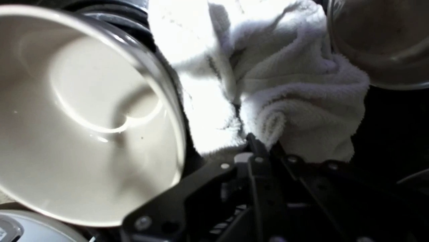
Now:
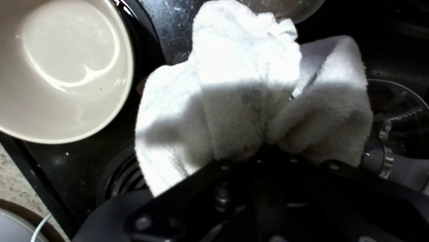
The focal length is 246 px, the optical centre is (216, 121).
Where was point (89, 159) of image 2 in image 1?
hidden
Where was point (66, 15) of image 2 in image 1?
[99, 54]
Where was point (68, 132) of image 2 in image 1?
[106, 210]
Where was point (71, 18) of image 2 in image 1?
[106, 57]
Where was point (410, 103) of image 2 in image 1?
out of view
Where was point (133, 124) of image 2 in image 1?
hidden
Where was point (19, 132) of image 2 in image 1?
[52, 211]
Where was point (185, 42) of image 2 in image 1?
hidden
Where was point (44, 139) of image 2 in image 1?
[79, 221]
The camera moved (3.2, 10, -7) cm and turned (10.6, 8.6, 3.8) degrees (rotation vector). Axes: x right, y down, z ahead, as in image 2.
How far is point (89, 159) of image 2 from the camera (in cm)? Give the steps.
Match in image 1: hidden, so can't triangulate
Depth by eye ≈ 32.8 cm
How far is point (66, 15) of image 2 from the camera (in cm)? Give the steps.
Match in image 1: (99, 54)
Lens distortion: small
With the camera's turn undone = (99, 54) rotated by (-10.6, -8.6, -3.8) degrees = (51, 107)
Disparity in y = 107 - 15 = 92 px
Pixels from centre = 107 - 121 = -14 px
Depth = (focal length * move down - pixels from centre * move ahead) / disparity = (246 * 10 - (-14) * (-7)) / 92 = (2460 - 98) / 92 = 2362 / 92 = 25.7 cm
